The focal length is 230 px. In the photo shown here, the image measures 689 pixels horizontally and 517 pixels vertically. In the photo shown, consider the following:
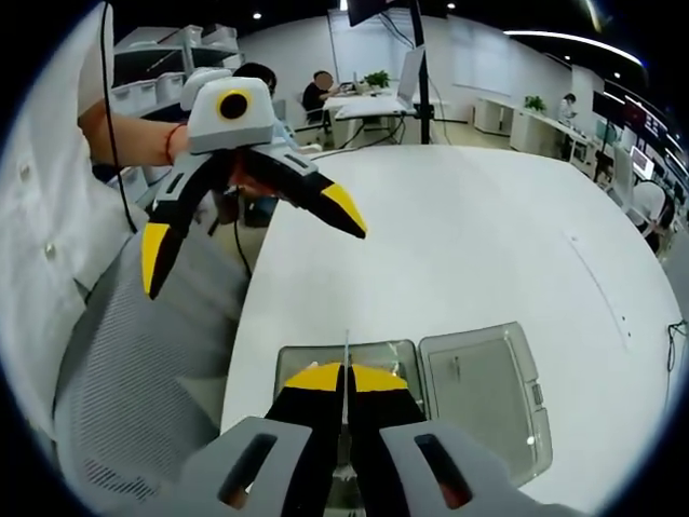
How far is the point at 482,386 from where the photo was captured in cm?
14.7

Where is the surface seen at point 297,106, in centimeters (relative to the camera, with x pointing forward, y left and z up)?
(356.5, 88.6, 288.5)

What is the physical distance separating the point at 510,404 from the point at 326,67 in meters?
4.919

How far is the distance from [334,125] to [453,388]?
109.40 inches

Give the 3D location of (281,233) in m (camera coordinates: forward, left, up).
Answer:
(0.377, 0.107, 0.042)

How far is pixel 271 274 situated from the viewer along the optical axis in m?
0.310

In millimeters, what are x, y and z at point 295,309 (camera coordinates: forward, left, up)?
(264, 59, -60)

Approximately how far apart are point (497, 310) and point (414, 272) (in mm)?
118

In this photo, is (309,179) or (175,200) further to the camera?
(309,179)

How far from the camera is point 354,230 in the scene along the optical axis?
17.1 cm

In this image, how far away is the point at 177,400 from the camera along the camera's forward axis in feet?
0.525

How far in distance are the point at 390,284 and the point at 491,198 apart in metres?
0.314

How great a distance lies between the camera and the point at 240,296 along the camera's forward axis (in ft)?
0.982

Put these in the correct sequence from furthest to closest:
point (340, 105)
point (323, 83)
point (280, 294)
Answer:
point (323, 83), point (340, 105), point (280, 294)

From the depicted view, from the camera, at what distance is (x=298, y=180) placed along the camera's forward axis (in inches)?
6.85

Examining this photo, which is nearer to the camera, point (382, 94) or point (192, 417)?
point (192, 417)

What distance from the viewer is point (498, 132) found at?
10.571ft

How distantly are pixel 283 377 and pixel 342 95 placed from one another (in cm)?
316.2

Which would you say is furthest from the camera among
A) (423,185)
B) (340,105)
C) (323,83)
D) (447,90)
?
(447,90)

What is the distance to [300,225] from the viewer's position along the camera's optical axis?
1.265 feet

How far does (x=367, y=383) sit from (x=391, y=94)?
289.1cm

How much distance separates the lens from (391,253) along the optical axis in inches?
12.25

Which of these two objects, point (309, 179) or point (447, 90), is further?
point (447, 90)
